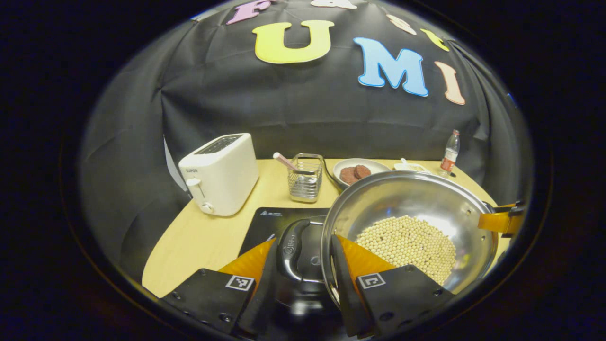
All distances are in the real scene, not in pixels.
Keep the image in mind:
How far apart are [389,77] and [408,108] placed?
17.0cm

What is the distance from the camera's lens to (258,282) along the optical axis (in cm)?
6.8

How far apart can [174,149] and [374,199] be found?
0.88 metres

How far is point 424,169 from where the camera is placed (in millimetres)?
492

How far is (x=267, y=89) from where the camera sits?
0.47 m

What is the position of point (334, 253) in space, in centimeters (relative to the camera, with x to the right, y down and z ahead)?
(2.6, 7.5, 10.8)

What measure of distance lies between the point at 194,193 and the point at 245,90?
1.487 ft

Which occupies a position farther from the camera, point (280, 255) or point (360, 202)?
point (360, 202)

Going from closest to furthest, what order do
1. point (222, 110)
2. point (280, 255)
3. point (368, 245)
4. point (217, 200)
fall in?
point (280, 255), point (368, 245), point (217, 200), point (222, 110)

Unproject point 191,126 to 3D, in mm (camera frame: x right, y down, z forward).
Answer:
(-518, -243, 527)

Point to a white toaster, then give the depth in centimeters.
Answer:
(220, 173), 28.3 centimeters

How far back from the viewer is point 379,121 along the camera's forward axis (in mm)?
532

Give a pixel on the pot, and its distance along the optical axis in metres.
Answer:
(407, 203), 0.218 metres

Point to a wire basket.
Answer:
[305, 182]

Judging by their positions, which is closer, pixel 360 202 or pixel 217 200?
pixel 360 202

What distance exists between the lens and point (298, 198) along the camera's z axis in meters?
0.40

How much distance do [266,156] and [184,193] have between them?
20.10 inches

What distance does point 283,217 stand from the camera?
0.29 metres

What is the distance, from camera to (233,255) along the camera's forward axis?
0.24 meters

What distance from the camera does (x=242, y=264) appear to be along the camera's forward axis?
0.09 m

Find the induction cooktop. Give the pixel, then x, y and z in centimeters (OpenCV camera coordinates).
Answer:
(279, 220), at (-4.6, 10.5, 27.8)
